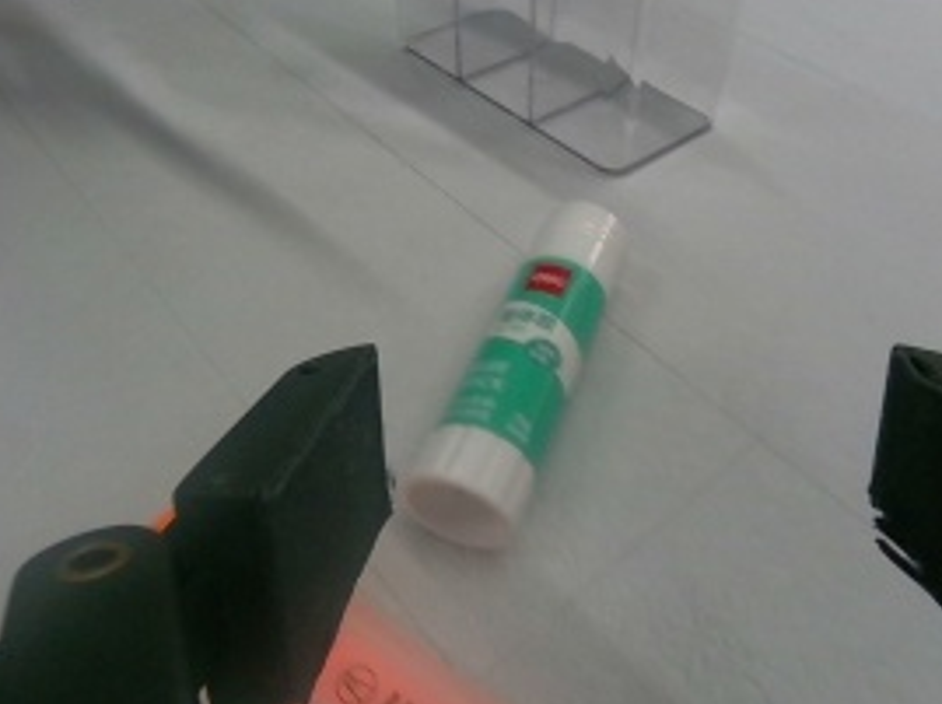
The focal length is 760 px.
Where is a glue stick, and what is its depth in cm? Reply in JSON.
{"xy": [467, 485], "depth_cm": 15.0}
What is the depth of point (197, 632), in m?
0.068
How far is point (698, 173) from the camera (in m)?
0.269
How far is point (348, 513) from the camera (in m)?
0.086
